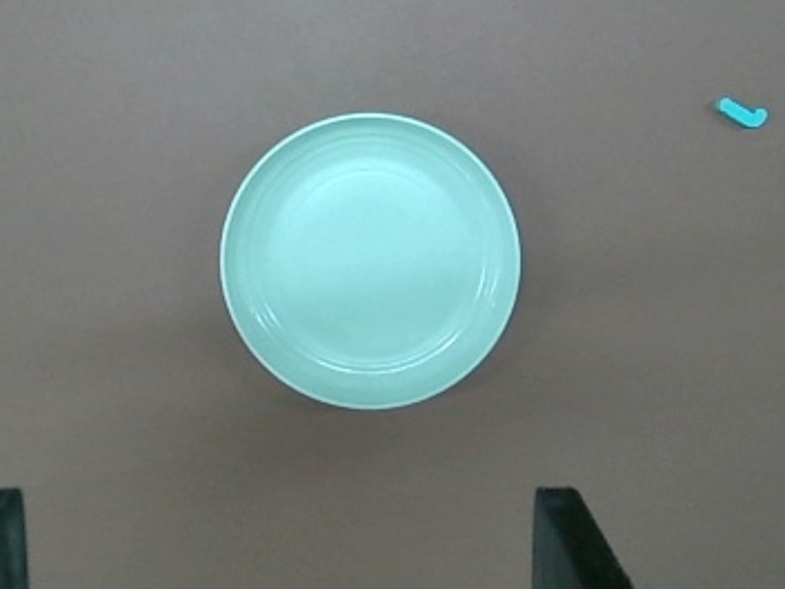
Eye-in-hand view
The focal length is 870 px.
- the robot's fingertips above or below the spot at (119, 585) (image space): above
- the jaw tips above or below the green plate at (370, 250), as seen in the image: below
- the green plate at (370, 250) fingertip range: 16.8 in
